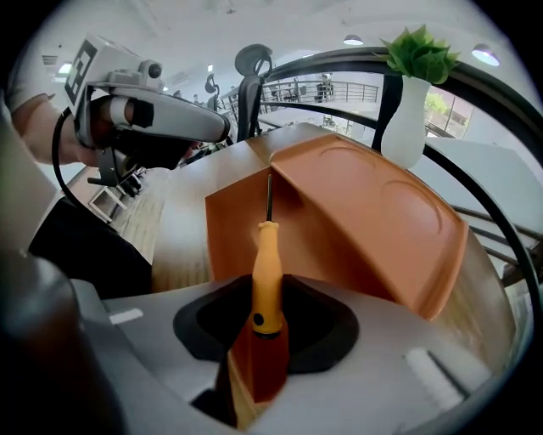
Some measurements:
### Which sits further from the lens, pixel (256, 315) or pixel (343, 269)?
Pixel (343, 269).

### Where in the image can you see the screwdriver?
(265, 272)

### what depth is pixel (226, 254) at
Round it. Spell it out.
Eighteen centimetres.

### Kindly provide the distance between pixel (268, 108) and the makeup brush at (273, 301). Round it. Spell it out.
Makeup brush not visible.

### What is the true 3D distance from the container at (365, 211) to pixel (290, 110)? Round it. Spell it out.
Five hundred fifty-three centimetres.

